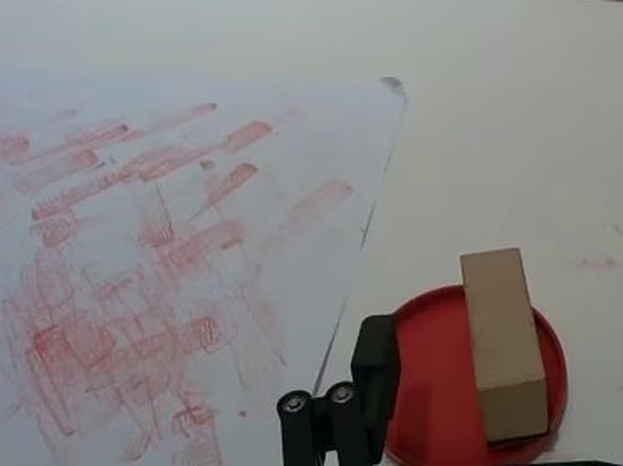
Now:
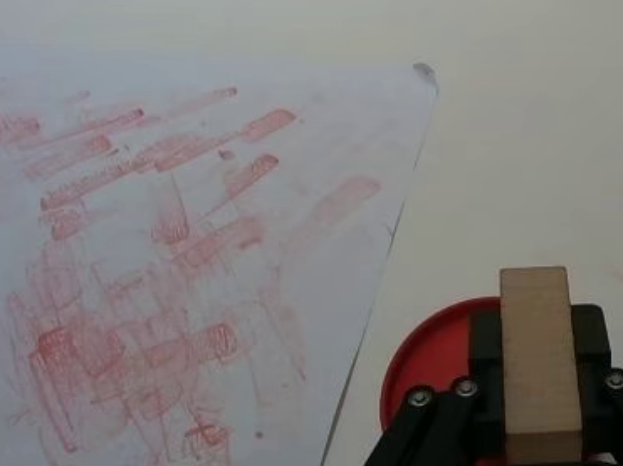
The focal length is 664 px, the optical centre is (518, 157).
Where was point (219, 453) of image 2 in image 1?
[206, 431]
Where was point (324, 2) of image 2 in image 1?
[298, 21]
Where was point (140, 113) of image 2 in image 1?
[124, 128]
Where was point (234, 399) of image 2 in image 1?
[218, 384]
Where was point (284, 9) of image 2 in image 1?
[260, 28]
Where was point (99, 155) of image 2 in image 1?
[87, 168]
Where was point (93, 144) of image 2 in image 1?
[80, 158]
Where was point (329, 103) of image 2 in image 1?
[304, 114]
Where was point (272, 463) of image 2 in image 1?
[255, 438]
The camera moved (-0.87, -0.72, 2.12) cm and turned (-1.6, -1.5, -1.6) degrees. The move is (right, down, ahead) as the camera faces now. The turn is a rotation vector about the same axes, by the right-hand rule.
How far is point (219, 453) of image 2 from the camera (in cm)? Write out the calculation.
In image 1: (206, 431)
Lens distortion: small
Corrected for the turn = (206, 431) rotated by (1.6, 1.5, 1.6) degrees = (223, 398)
Disparity in y = 398 - 453 = -55 px
Pixels from centre = 398 - 157 = 241 px
Depth = (focal length · move down - pixels from centre · move ahead) / disparity = (664 · (-0.72) - 241 · 2.12) / (-55) = (-478.08 - 510.92) / (-55) = -989 / (-55) = 18.0 cm
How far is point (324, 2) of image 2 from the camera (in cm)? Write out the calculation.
In image 1: (298, 21)
Lens distortion: small
Corrected for the turn = (298, 21) rotated by (1.6, 1.5, 1.6) degrees = (320, -3)
Disparity in y = -3 - 2 = -5 px, too small to triangulate
Depth by eye ≈ 33.5 cm
